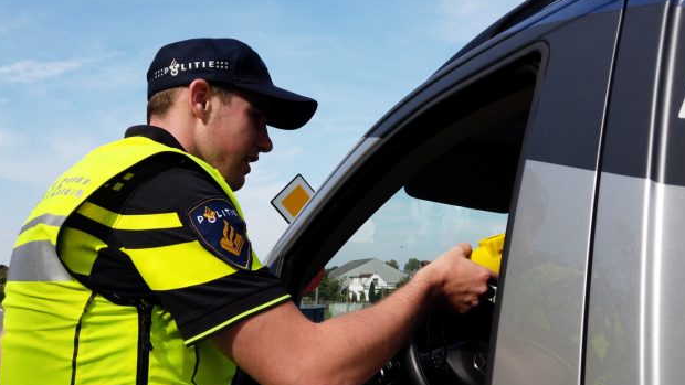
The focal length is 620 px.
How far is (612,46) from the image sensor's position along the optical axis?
37.5 inches

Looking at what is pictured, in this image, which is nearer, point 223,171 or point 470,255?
point 470,255

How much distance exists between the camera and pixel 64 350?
4.37 ft

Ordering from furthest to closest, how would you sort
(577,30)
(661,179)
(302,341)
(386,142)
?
(386,142) → (302,341) → (577,30) → (661,179)

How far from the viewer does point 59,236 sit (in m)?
1.30

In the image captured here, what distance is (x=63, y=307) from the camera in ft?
4.38

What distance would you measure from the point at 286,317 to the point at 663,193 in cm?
73

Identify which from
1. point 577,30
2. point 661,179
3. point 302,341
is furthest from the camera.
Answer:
point 302,341

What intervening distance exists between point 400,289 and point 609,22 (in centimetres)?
70

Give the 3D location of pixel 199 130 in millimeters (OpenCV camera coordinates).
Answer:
(-388, -168, 1690)

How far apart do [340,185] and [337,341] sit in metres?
0.54

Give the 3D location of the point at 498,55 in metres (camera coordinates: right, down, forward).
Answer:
(0.31, -0.27, 1.24)

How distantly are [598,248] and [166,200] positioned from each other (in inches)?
32.9

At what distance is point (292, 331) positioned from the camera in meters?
1.24

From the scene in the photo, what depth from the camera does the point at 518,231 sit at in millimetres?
1006

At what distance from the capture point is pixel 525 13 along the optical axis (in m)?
1.37

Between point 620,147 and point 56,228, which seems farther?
point 56,228

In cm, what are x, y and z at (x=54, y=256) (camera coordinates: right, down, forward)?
(-61, 14, 133)

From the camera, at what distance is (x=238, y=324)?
4.01ft

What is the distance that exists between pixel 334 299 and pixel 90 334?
778 millimetres

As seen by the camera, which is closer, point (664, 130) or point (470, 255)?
point (664, 130)

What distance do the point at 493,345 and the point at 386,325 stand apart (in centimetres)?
33

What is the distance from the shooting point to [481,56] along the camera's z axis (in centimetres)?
131
